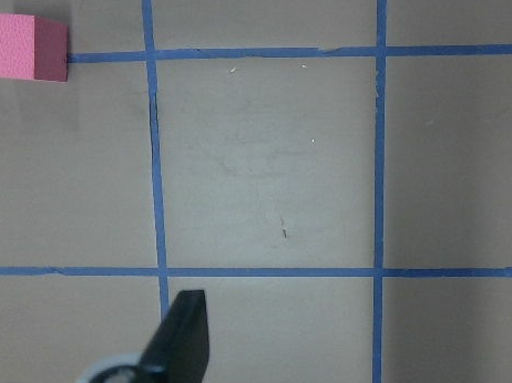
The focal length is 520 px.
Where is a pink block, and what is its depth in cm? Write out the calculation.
Position in the image: (20, 45)
Edges: (18, 78), (21, 14)
Span in pixels = sqrt((21 - 18)^2 + (78 - 14)^2) = 64 px
Actual span ≈ 6.0 cm
Depth = focal length * actual span / span in pixels = 520 * 6.0 / 64 = 48.8 cm
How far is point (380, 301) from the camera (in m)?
0.57
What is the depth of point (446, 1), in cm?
52.2
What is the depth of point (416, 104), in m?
0.54
